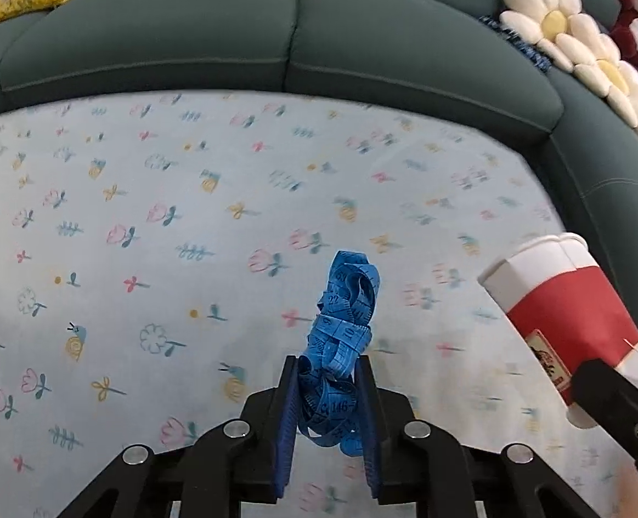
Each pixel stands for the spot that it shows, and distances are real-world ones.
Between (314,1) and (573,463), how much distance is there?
86.6 cm

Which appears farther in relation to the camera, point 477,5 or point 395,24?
point 477,5

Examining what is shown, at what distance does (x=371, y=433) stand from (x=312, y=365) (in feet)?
0.14

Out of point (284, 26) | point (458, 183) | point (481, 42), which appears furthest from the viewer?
point (481, 42)

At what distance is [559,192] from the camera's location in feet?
2.21

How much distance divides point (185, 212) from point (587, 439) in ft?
1.14

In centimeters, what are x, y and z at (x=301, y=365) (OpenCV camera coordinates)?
(-0.7, 3.9, 12.0)

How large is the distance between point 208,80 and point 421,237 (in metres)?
0.56

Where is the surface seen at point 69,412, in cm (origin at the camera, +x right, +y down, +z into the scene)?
(-13.7, 8.1, 13.2)

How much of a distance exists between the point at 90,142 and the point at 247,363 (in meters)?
0.23

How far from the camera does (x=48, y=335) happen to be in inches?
5.87

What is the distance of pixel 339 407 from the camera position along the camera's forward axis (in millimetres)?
110

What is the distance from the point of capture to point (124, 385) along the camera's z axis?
5.85 inches

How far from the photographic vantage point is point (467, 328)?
0.669 ft

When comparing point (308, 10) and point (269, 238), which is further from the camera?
point (308, 10)

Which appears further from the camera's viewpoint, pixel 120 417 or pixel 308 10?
pixel 308 10

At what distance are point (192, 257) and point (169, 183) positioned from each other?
6.5 cm

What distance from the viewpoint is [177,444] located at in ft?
0.46

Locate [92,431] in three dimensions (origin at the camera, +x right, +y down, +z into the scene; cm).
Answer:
(-12.0, 8.8, 13.2)

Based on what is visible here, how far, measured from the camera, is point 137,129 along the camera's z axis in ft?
0.79

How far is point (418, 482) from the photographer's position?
0.06 metres

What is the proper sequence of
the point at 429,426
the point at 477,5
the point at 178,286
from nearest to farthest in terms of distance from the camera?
the point at 429,426 < the point at 178,286 < the point at 477,5

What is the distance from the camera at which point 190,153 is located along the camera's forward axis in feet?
0.77
